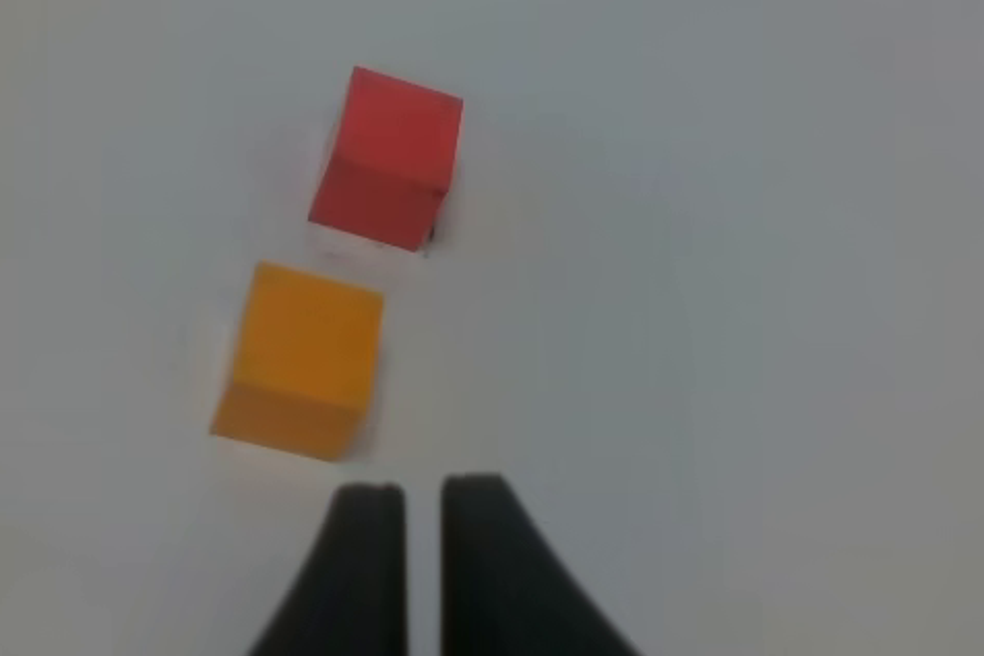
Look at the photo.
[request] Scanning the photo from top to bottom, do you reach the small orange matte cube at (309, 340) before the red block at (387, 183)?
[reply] No.
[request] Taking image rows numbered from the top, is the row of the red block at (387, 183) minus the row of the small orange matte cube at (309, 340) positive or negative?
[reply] Negative.
